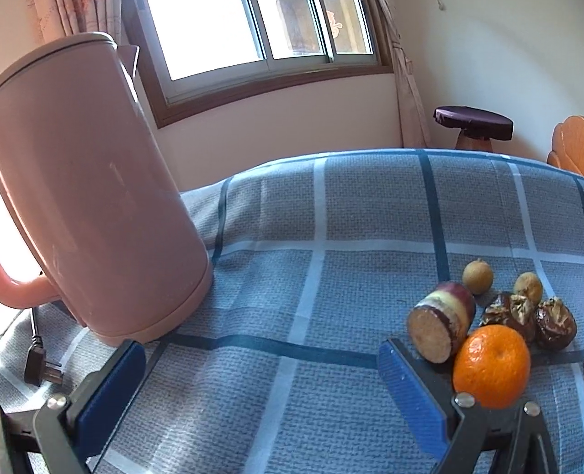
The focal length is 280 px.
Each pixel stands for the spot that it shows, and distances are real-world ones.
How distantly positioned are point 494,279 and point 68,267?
0.319m

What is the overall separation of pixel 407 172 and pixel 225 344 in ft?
0.695

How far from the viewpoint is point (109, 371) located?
0.245 ft

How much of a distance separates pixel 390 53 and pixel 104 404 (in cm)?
238.4

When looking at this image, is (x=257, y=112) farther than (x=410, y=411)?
Yes

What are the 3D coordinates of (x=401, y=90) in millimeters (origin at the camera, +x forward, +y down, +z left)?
(1862, -1152, -879)

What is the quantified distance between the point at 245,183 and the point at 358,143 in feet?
5.152

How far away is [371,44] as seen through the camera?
5.423 ft

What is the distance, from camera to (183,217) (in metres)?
0.221

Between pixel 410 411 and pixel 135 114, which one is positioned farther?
pixel 135 114

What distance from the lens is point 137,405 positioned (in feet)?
0.447

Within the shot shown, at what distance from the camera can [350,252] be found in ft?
0.749

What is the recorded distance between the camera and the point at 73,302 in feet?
0.533

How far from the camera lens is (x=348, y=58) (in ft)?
5.003

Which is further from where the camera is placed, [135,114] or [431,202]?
[431,202]

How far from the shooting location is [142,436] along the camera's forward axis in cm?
11.8

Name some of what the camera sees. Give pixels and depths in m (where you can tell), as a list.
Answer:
- orange (491, 365)
- pink electric kettle (86, 196): 0.140 m

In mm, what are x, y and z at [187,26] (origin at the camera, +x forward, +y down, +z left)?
(830, -864, 380)
